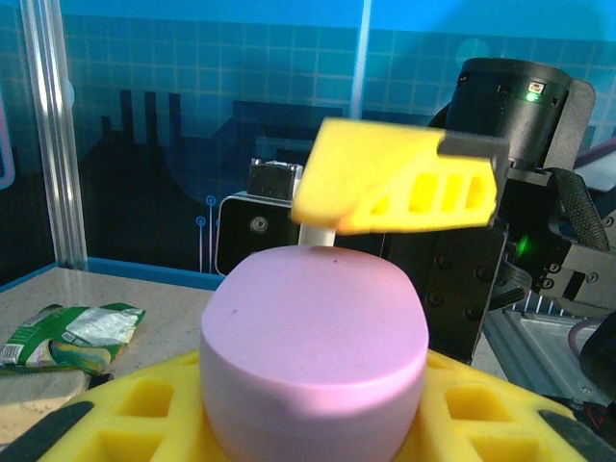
Query: What's the z-distance of the lilac pebble-shaped plastic charging case seen at (313,347) from the camera (m)?
Result: 0.058 metres
Query: How much farther away does the point at (44,146) sit than the point at (185,326) (m)?
Result: 0.122 metres
Query: delta depth the point at (144,116) vs the point at (330,220) (m)?
Result: 0.535 metres
